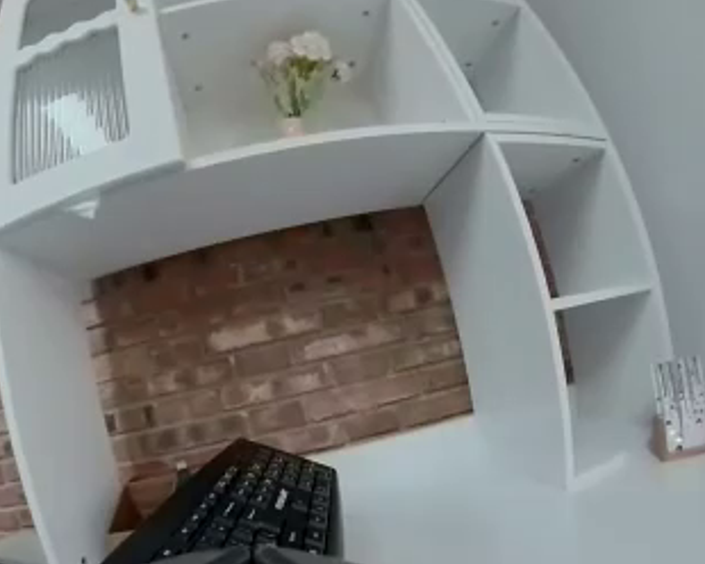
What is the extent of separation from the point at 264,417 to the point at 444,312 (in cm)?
44.6

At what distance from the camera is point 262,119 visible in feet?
2.247

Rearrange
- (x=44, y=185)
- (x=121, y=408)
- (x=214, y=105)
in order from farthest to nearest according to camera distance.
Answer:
1. (x=214, y=105)
2. (x=121, y=408)
3. (x=44, y=185)

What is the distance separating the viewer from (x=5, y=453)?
1.478 feet

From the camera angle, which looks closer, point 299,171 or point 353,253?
point 299,171

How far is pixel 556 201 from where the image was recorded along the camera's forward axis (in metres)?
0.748

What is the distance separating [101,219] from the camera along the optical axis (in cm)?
40.3

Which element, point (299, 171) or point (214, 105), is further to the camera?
point (214, 105)

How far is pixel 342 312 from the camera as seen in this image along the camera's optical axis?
720 millimetres

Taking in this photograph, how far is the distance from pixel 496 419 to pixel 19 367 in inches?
29.76

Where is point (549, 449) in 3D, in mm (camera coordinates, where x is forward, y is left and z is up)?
(454, -299, -220)

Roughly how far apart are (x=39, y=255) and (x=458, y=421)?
0.788 meters

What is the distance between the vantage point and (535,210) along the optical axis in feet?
2.667

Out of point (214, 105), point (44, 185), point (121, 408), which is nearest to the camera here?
point (44, 185)

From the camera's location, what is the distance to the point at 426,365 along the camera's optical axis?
0.736m

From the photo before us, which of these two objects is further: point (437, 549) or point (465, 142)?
point (465, 142)

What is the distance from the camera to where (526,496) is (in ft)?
1.400

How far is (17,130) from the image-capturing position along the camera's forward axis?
1.167 feet

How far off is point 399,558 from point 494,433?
0.324 metres

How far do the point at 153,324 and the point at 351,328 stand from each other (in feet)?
1.351

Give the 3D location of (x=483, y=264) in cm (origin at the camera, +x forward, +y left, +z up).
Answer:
(58.5, -21.3, 3.2)

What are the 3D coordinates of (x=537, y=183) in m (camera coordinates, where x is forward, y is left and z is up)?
(0.716, -0.377, 0.209)

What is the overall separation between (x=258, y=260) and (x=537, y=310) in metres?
0.509
